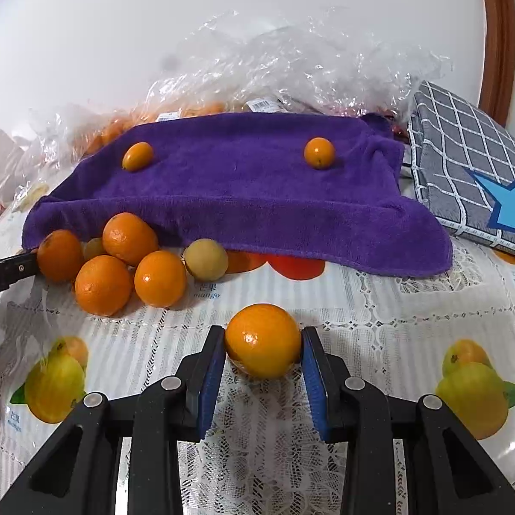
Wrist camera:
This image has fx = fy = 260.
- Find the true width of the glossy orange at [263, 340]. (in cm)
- 3.3 centimeters
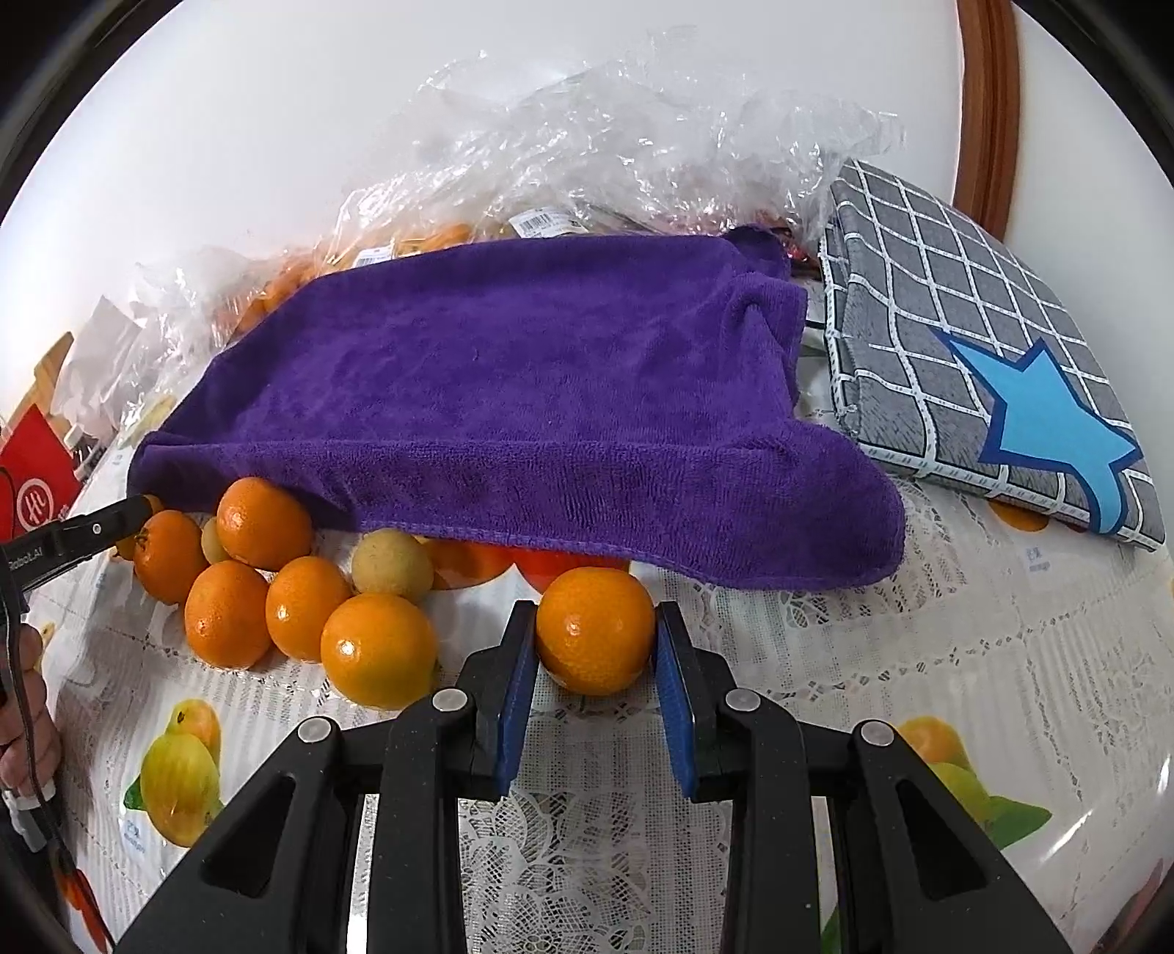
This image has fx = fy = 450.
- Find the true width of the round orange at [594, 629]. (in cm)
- 2.9 centimeters
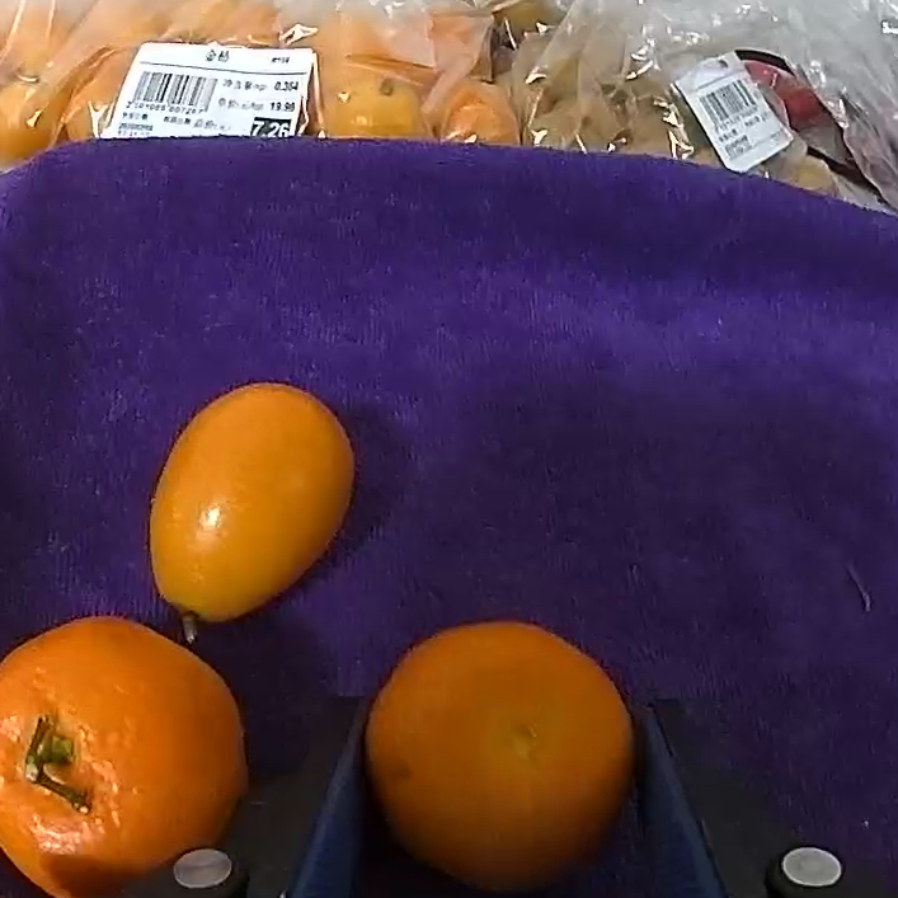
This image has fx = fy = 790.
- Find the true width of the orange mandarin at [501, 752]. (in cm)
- 3.8 centimeters
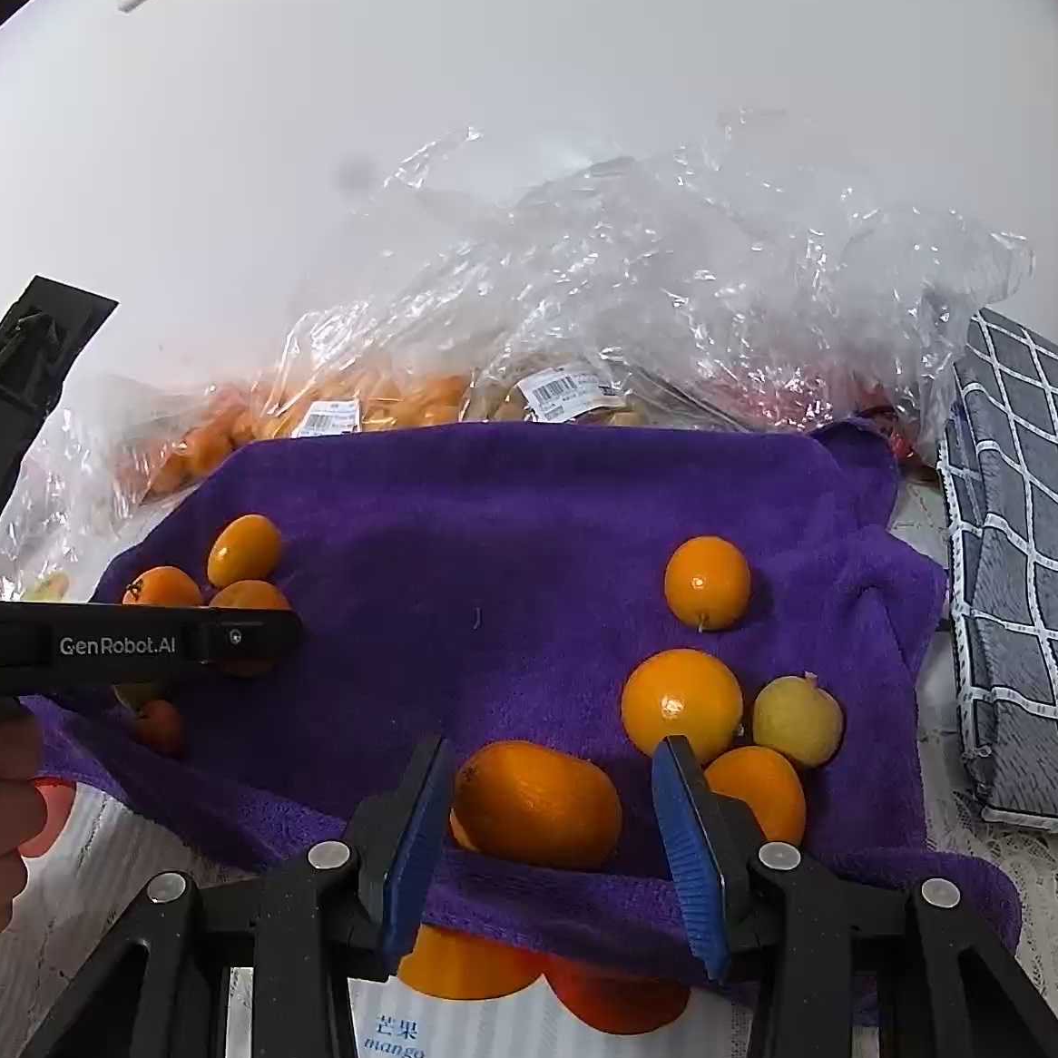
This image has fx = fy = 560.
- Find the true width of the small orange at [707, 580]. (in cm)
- 3.1 centimeters
